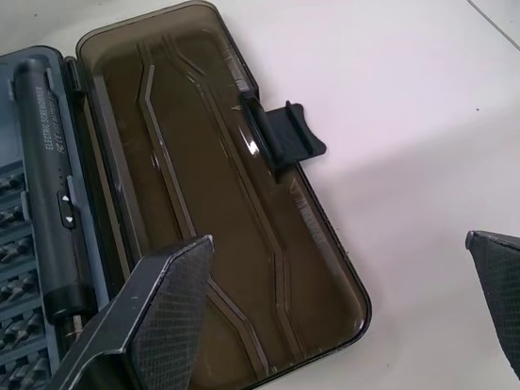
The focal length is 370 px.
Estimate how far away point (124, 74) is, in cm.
21.0
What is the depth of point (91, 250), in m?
0.15
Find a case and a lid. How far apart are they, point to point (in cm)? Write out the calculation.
Case: pixel (171, 154), depth: about 18.4 cm
Lid: pixel (192, 164), depth: about 18.2 cm
Difference in the image plane: about 1.2 cm
Depth difference = 18.4 - 18.2 = 0.2 cm
Distance = sqrt(difference in the image plane^2 + depth difference^2) = sqrt(1.2^2 + 0.2^2) = 1.2 cm
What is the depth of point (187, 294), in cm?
8.3
